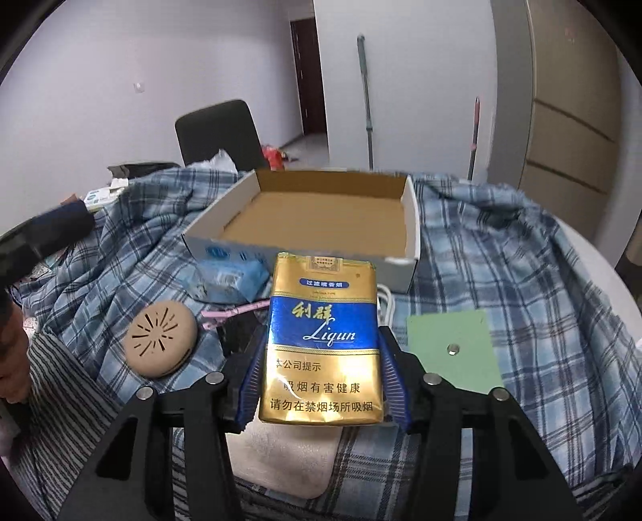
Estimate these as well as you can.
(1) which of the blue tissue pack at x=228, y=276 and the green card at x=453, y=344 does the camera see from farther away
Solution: The blue tissue pack
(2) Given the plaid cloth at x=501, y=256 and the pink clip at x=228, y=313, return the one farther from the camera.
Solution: The plaid cloth
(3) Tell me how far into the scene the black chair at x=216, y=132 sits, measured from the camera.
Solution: Around 89.0 cm
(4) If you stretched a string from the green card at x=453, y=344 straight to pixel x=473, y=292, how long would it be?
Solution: Around 7.3 cm
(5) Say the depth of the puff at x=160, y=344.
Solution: Around 17.1 cm
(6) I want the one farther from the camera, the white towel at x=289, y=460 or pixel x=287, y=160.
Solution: Pixel x=287, y=160
